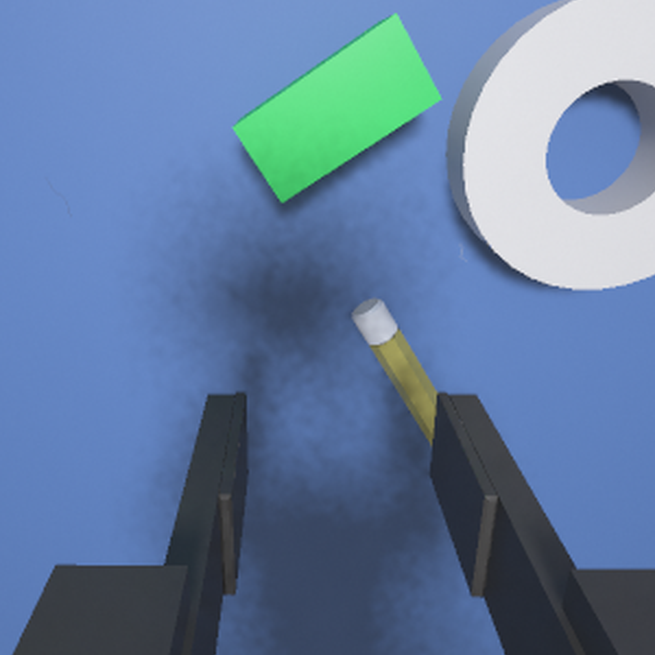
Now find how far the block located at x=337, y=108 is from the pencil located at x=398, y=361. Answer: approximately 3.1 in
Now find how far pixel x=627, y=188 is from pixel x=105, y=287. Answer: approximately 5.8 in
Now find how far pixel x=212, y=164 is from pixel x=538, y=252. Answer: approximately 3.5 in
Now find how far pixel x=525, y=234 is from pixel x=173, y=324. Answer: approximately 4.1 in
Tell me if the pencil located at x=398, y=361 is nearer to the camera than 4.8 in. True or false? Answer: false
